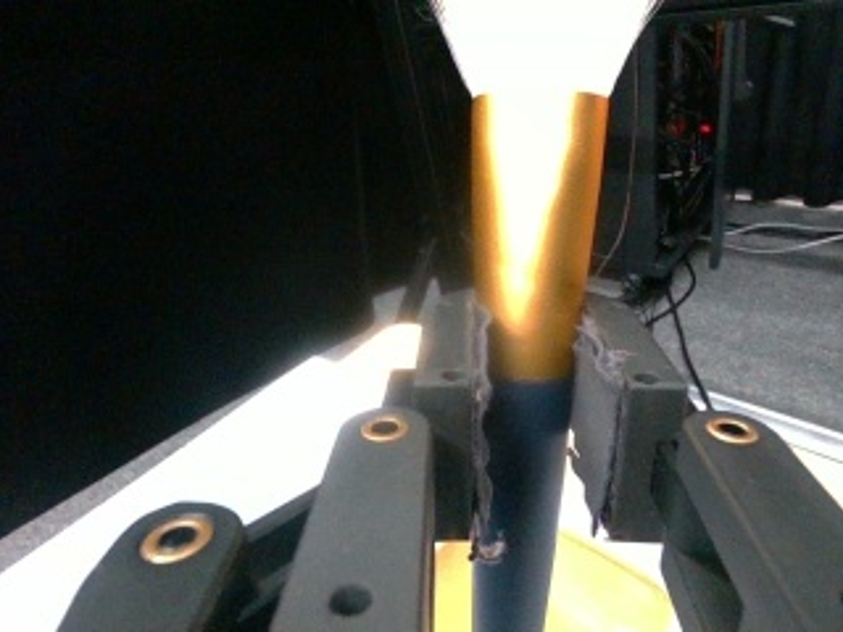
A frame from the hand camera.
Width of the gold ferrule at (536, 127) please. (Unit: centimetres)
Looks like 1.8cm.

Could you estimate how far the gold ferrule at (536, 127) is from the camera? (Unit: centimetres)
Estimated at 8.3cm.

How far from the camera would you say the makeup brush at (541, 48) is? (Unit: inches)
Close to 3.1in.

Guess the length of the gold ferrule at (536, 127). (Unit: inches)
1.7in or so.

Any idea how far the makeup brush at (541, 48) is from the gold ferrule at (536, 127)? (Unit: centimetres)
Straight line: 1.0cm.

